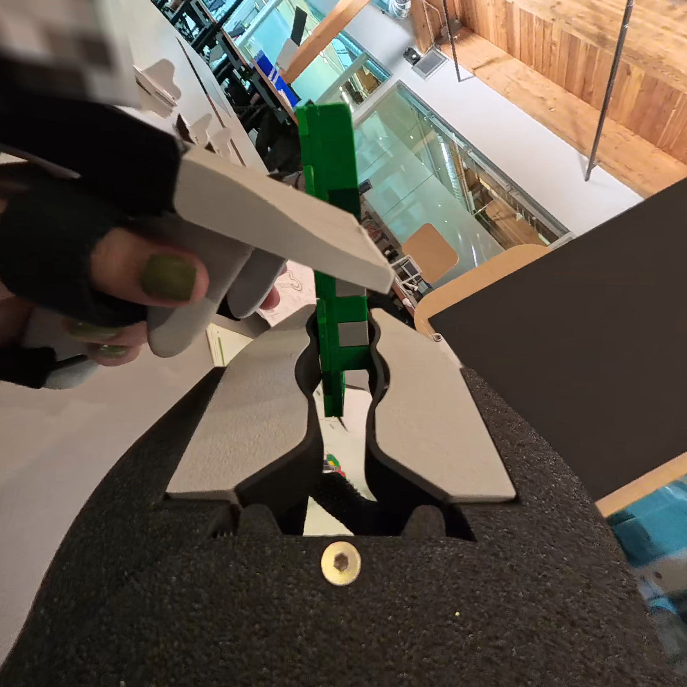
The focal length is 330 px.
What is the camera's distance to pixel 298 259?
81 mm

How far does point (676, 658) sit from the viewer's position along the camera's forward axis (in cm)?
242.8

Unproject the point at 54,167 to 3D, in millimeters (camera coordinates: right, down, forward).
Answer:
(-68, -42, 77)

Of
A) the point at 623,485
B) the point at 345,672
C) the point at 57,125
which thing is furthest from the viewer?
the point at 623,485

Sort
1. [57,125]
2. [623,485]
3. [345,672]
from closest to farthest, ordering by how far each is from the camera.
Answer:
1. [345,672]
2. [57,125]
3. [623,485]

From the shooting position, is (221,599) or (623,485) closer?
(221,599)

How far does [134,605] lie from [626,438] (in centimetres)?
49.5

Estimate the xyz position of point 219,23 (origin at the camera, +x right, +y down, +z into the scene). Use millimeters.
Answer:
(-1362, -3513, 3532)

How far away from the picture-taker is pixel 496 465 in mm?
69

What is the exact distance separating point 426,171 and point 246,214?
5.283 metres

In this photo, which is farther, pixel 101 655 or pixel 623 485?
pixel 623 485

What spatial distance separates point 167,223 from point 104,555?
0.240ft

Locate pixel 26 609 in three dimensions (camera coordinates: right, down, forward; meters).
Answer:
(-0.125, 0.105, 0.133)

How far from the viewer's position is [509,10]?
3680 mm

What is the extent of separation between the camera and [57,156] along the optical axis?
7.1 centimetres

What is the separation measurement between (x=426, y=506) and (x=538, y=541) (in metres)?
0.019

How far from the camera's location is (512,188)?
394.3 cm

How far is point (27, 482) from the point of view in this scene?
0.155 m

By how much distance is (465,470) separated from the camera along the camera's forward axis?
0.067 meters

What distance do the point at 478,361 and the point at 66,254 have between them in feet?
1.478

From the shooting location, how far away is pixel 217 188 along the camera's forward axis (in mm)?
73

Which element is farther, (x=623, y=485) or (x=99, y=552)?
(x=623, y=485)

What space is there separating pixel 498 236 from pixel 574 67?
181.5 centimetres
